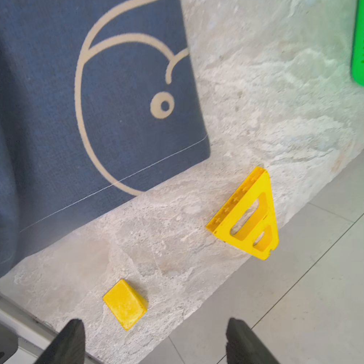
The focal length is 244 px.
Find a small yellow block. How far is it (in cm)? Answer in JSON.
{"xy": [126, 304], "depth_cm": 26.4}
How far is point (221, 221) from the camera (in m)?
0.288
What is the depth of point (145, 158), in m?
0.211
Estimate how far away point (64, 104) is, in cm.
17.6
